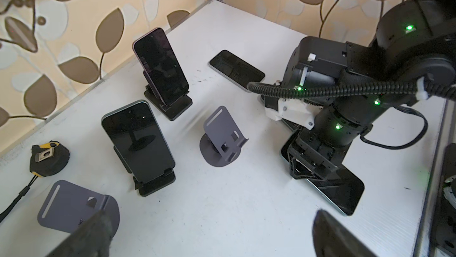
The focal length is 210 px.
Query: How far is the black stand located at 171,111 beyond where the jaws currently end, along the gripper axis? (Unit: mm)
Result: 372
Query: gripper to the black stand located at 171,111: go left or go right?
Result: left
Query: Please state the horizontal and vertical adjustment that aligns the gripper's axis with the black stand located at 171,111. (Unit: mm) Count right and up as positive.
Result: -90, -155
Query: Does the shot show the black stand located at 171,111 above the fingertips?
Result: yes
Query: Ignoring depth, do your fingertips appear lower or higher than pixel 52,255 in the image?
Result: higher
